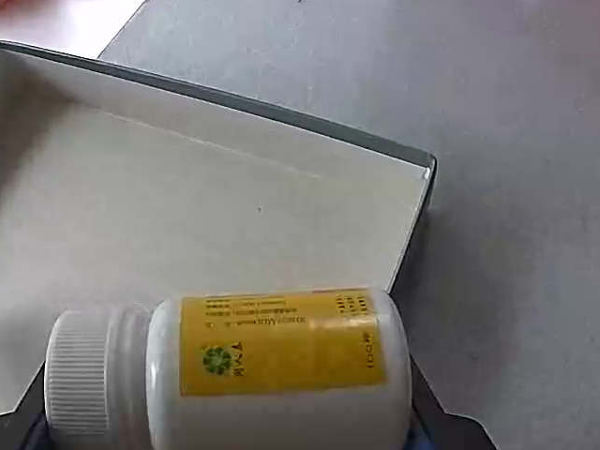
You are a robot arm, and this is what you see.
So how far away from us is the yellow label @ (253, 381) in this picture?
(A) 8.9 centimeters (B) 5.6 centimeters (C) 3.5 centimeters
(A) 8.9 centimeters
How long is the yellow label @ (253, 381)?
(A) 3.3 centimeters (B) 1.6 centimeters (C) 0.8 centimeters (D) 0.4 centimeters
(A) 3.3 centimeters
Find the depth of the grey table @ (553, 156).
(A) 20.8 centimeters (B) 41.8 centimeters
(A) 20.8 centimeters
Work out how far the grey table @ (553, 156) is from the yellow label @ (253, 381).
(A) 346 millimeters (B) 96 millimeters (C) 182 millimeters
(C) 182 millimeters
